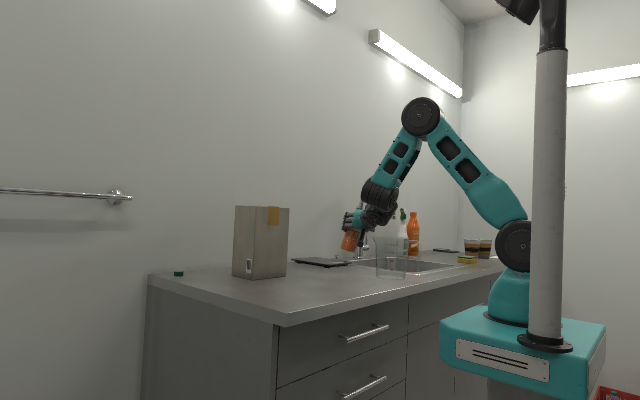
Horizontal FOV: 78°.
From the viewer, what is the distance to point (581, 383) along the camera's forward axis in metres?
0.659

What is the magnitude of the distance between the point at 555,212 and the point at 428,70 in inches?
81.75

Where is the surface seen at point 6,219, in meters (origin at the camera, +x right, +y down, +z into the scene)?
(-0.771, 0.048, 0.972)

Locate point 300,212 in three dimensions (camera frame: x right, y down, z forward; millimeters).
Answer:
(-87, 56, 1768)

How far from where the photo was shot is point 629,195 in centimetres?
245.1

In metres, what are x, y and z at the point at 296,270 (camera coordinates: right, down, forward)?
(-0.088, 0.263, 1.473)

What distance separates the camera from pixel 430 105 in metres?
0.983

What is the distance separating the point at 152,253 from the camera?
125.3cm

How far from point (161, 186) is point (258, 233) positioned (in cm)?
35.5

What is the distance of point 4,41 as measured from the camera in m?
0.965

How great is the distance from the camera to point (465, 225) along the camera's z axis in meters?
3.101

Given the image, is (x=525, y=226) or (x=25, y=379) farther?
(x=25, y=379)

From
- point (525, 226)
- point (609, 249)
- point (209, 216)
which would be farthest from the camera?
point (609, 249)

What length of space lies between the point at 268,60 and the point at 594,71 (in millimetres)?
2212

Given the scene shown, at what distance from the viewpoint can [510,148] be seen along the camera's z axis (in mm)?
2918

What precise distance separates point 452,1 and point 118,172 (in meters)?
2.656

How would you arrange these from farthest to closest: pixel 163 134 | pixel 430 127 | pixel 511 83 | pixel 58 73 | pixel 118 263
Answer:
pixel 511 83, pixel 163 134, pixel 118 263, pixel 58 73, pixel 430 127

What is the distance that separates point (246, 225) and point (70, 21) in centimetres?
73.8

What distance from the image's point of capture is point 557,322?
701mm

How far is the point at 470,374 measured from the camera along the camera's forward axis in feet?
5.846

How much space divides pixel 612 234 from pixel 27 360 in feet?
9.822

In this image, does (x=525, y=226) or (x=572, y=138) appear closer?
(x=525, y=226)

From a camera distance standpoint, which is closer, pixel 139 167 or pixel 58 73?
pixel 58 73
